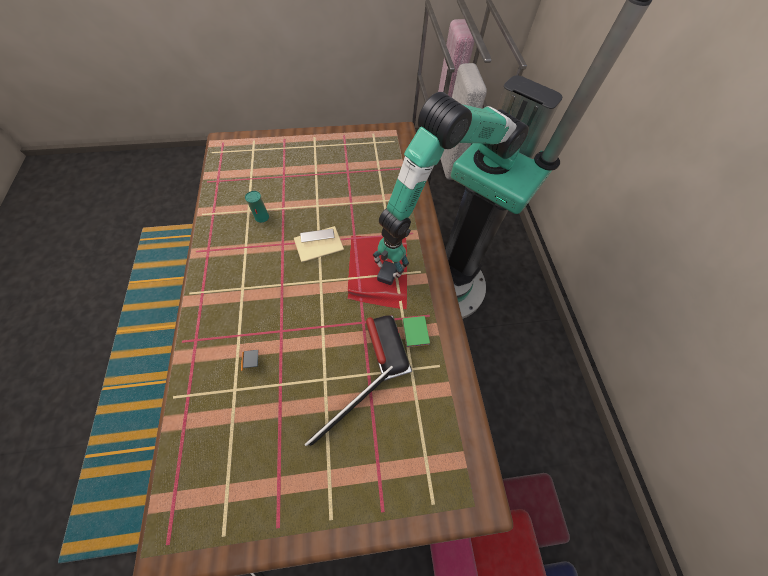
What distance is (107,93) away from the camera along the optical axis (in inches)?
89.48

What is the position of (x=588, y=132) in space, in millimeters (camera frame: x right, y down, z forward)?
(1098, -835, 1812)

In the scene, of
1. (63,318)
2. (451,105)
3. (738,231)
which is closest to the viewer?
(451,105)

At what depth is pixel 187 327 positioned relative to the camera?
1.146 meters

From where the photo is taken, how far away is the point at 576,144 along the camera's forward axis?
6.279 feet

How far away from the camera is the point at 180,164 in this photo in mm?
2561

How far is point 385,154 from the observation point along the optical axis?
1562 millimetres

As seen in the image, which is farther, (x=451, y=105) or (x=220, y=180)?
(x=220, y=180)

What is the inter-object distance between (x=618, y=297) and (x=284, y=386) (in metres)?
1.661

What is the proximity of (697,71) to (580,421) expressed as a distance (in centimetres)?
160.1

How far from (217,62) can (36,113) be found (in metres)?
1.351

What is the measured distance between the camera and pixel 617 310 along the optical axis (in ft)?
5.677

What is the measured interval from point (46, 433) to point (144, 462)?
0.549m

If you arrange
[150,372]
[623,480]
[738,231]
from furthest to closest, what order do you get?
1. [150,372]
2. [623,480]
3. [738,231]

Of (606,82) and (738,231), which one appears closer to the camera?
(738,231)

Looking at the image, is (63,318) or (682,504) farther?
(63,318)

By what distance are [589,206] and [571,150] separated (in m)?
0.367

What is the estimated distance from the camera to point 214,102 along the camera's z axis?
7.923 feet

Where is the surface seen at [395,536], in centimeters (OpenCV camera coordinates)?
(3.1, 66.0, 89.6)

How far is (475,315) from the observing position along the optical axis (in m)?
2.052

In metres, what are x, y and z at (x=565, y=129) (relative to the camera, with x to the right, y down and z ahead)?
(0.573, -0.500, 1.065)

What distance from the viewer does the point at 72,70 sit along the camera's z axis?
2127mm

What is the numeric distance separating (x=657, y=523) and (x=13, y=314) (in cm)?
359.6
